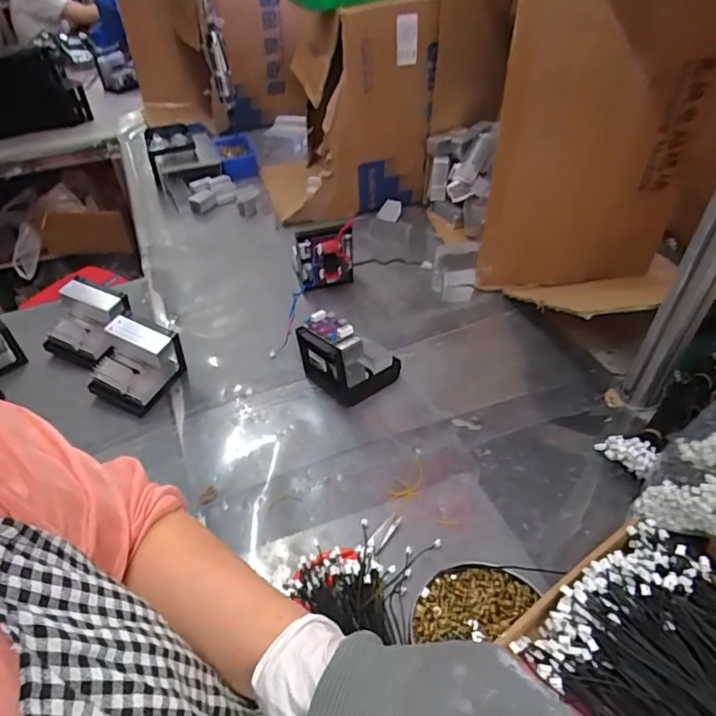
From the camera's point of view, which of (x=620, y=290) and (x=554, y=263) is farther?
(x=554, y=263)

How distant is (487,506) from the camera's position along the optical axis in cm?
68.5

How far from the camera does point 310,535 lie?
654 mm

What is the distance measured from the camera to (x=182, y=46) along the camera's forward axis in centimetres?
158.9

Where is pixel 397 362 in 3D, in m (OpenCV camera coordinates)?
(0.060, 0.010, 0.848)

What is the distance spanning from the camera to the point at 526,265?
3.737 feet

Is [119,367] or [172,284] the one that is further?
[172,284]

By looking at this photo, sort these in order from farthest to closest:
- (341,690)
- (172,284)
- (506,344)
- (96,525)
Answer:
1. (172,284)
2. (506,344)
3. (96,525)
4. (341,690)

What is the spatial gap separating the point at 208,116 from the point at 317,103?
698 mm

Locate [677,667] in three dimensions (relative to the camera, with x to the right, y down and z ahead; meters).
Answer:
(0.269, 0.262, 0.442)

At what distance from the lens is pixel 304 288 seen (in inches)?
40.89

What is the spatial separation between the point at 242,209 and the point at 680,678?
3.904 feet

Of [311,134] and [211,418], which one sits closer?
[211,418]

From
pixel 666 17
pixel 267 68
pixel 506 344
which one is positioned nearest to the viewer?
pixel 666 17

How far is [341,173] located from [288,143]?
34.4cm

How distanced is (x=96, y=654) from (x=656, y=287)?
978 mm

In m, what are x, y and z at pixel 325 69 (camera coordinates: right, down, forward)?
(-0.066, -0.544, 1.079)

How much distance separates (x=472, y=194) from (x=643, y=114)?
353 mm

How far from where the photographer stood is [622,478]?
725mm

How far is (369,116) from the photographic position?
47.00 inches

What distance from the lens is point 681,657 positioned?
449 mm

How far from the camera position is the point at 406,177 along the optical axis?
129.5 cm

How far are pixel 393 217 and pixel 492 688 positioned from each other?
1.179 meters
